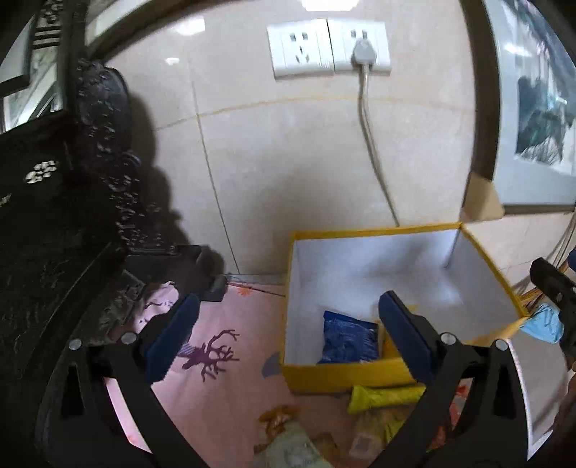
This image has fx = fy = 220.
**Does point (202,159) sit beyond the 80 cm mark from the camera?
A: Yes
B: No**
B

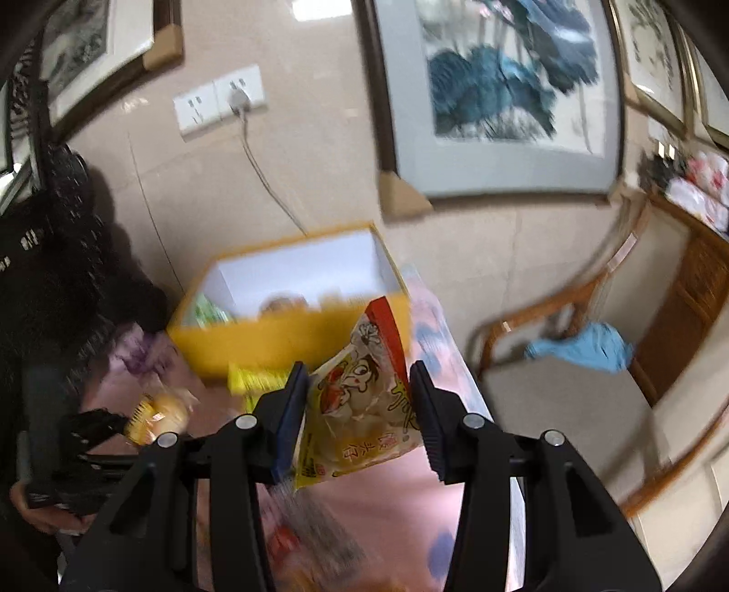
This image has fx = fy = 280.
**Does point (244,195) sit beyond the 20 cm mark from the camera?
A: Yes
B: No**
A

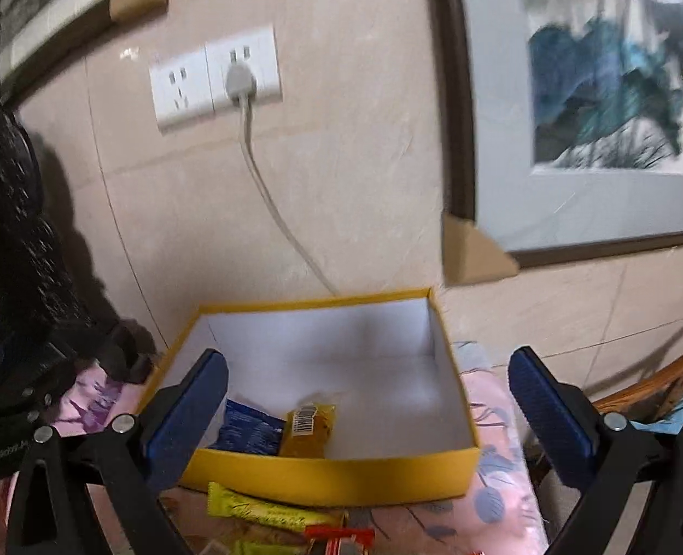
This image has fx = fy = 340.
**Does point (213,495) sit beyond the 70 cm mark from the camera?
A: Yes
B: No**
B

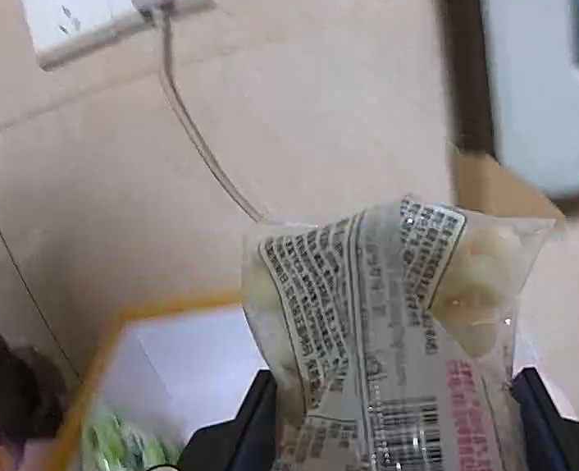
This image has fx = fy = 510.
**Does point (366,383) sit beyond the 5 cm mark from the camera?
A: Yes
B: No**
A

